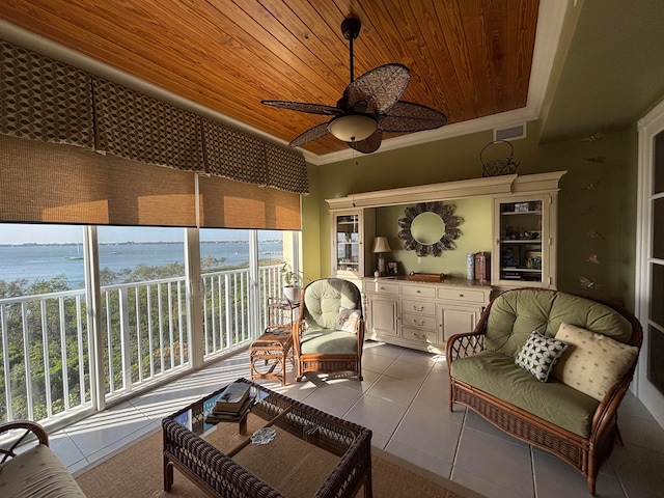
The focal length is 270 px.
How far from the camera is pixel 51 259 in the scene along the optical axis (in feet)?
6.74

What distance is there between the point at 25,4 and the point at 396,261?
3845 millimetres

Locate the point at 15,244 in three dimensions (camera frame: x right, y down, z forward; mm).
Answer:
(-2186, -32, 1859)

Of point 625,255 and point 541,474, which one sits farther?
point 625,255

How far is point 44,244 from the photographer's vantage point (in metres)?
1.98

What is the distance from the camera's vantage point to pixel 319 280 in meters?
3.26

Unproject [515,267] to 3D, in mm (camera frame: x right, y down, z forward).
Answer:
(1927, 191, 2836)

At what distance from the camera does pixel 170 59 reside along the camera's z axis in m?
1.99

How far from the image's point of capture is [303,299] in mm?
3164

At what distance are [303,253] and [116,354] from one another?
7.94ft

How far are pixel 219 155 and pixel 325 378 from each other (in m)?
2.55

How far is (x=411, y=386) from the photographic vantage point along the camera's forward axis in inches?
101

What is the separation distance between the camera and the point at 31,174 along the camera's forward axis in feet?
5.81

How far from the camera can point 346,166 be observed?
4102mm

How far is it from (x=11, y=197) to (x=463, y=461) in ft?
10.8

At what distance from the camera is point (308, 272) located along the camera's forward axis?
4215 millimetres

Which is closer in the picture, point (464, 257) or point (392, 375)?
point (392, 375)

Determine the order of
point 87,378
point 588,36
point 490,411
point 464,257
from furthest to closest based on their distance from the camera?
point 464,257
point 87,378
point 490,411
point 588,36

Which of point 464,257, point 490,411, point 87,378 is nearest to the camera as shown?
point 490,411

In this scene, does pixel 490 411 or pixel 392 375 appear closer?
pixel 490 411

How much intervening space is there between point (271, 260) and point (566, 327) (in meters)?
3.35

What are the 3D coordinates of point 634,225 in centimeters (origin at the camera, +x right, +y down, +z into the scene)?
(269, -21, 240)

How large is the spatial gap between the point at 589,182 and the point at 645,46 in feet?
5.08
